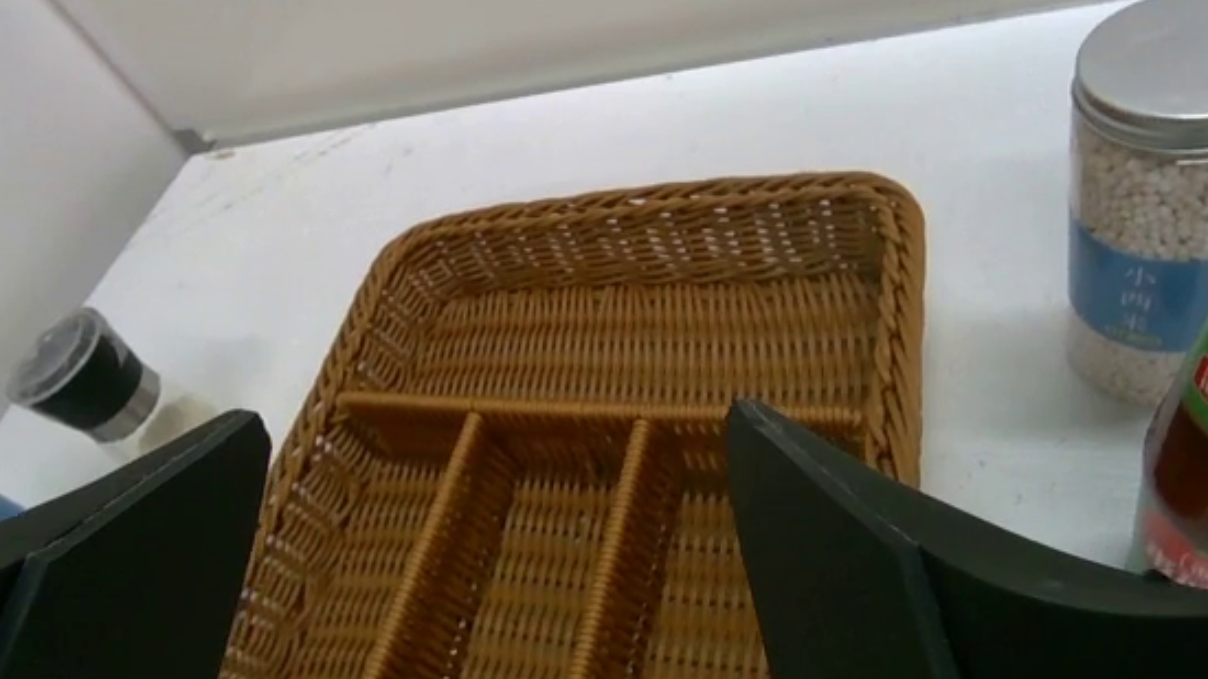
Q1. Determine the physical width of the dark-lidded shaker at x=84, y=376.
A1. 71 mm

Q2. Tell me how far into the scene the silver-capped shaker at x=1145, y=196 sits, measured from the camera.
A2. 258 mm

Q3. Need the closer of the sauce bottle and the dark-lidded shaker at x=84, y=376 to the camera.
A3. The sauce bottle

